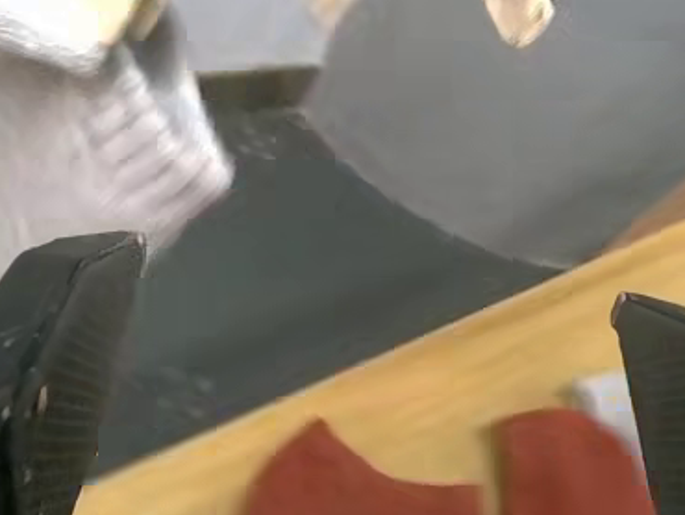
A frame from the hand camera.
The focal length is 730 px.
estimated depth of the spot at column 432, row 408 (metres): 0.305
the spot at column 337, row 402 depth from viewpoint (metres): 0.295
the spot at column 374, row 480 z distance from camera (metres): 0.271
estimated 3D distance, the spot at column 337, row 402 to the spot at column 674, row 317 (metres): 0.213
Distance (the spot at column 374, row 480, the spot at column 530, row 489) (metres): 0.065
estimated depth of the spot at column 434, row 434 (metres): 0.298
